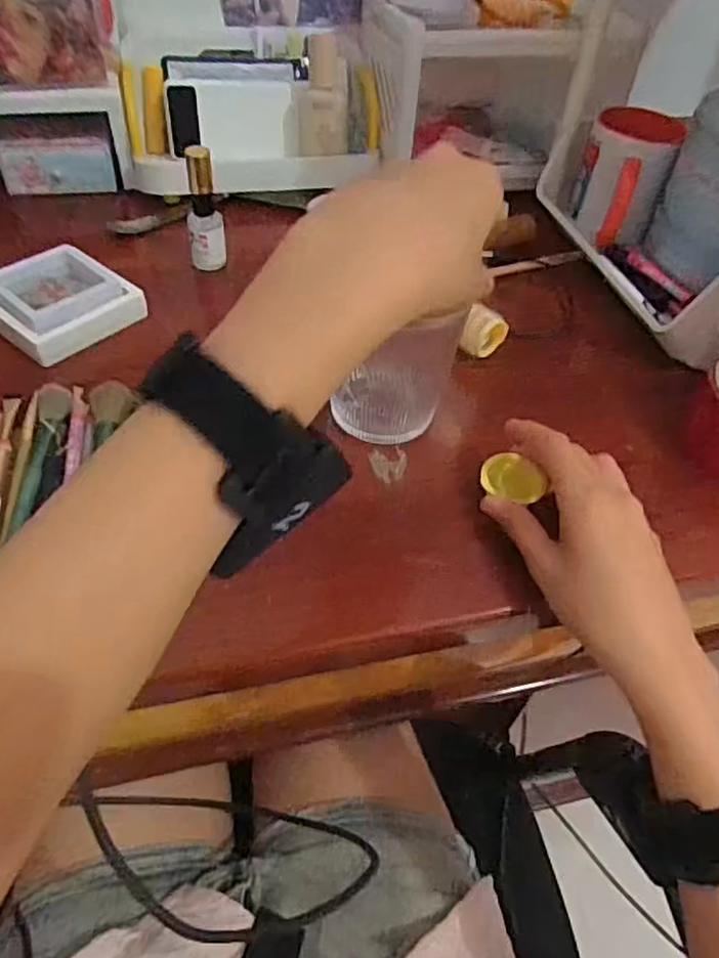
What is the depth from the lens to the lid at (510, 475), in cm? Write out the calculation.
Opposite edges: (479, 480), (549, 480)
True size across the line of sight ~ 4.2 cm
Size in the image = 549 - 479 = 70 px
Focal length ~ 650 px
Distance = focal length * true size / size in the image = 650 * 4.2 / 70 = 39.0 cm
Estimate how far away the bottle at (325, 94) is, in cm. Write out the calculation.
Opposite edges: (322, 31), (322, 157)
True size across the line of sight ~ 11.5 cm
Size in the image = 157 - 31 = 126 px
Distance = focal length * true size / size in the image = 650 * 11.5 / 126 = 59.3 cm
